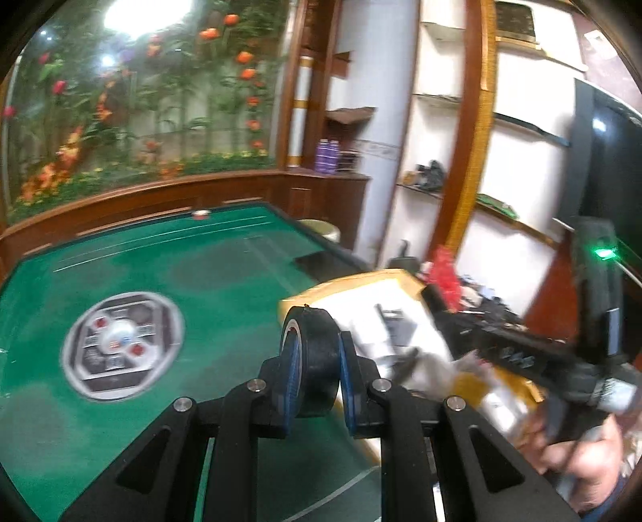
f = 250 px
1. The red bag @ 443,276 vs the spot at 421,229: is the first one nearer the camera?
yes
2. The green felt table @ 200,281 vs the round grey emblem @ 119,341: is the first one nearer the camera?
no
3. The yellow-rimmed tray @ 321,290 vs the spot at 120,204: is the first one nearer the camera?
yes
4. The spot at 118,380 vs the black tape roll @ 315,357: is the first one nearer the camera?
no
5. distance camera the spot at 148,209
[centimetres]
101.1 cm
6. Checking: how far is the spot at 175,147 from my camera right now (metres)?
1.039 m
